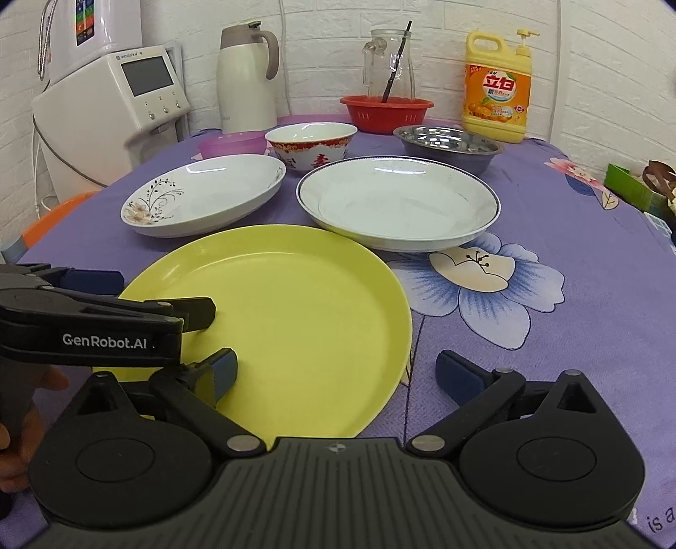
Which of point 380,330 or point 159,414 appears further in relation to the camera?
point 380,330

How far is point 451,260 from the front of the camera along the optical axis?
0.734 ft

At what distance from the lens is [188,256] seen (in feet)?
0.697

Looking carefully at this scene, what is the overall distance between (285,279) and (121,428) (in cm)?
15.9

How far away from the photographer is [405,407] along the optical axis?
0.444 ft

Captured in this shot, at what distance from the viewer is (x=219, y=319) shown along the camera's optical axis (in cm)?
18.0

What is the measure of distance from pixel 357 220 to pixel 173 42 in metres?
0.791

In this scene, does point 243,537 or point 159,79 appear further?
point 159,79

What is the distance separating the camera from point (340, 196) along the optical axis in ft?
0.957

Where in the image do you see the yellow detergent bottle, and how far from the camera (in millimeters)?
[496, 84], 485 millimeters

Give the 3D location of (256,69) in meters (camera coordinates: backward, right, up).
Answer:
(-0.536, -0.171, 0.425)

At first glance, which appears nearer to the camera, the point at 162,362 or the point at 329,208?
the point at 162,362

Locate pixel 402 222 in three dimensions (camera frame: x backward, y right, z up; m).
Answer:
(-0.264, 0.054, 0.045)

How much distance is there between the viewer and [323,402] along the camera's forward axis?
0.137 meters

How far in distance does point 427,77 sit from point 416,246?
60.7cm

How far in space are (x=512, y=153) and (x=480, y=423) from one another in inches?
21.33

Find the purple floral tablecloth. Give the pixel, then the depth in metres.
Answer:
(570, 210), 0.292 metres

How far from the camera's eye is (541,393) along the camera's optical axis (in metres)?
0.075

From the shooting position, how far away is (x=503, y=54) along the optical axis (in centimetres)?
44.8

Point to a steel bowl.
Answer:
(448, 145)

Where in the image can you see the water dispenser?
(126, 105)
